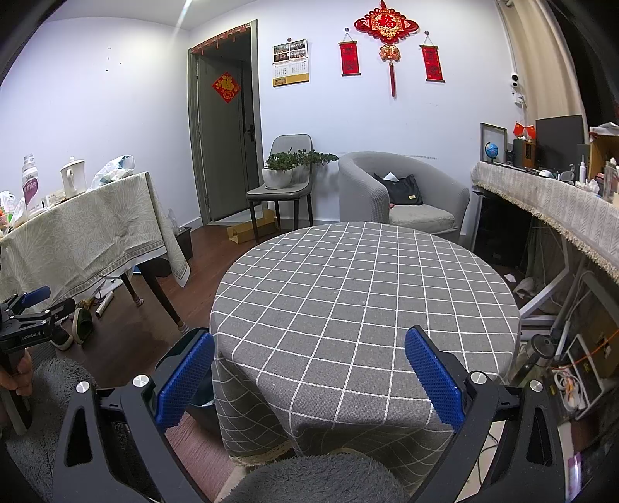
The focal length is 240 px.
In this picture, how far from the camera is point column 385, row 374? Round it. about 20 cm
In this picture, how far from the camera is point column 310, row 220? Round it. about 195 cm
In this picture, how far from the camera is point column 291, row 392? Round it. about 19 cm
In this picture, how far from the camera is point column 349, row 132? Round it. about 158 cm
